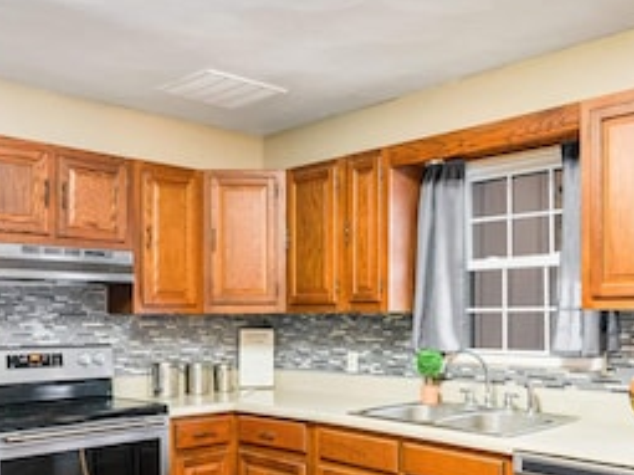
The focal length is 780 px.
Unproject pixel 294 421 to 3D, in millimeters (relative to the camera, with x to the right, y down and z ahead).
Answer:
(-92, 838, 3497)

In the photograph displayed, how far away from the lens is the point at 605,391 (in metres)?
3.01

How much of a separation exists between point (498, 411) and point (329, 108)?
6.06 ft

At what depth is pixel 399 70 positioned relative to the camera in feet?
11.8

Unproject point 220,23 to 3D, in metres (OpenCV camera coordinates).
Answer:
(-0.35, -0.80, 3.09)

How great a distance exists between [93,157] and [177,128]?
0.79 metres

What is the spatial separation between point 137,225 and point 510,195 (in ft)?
6.00

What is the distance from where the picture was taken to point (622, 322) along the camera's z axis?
117 inches

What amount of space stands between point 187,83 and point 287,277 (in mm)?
1100

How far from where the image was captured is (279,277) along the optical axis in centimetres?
422

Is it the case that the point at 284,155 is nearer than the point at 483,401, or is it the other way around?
the point at 483,401

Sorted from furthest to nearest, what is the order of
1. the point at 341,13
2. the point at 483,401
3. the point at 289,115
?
the point at 289,115 → the point at 483,401 → the point at 341,13

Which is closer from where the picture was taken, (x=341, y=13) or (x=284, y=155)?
(x=341, y=13)

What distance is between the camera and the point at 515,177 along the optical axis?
3.62 metres

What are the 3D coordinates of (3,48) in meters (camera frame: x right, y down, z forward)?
(-1.26, -0.76, 3.44)

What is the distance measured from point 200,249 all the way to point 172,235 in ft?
0.54

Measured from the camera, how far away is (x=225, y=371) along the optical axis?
4540 millimetres

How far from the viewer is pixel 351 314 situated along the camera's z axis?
4.17 meters

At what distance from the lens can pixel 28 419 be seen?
326 centimetres

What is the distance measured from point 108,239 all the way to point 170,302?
0.44 meters

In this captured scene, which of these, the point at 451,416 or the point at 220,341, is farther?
the point at 220,341

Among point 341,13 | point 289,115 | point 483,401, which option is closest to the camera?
point 341,13

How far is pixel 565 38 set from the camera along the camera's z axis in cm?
312
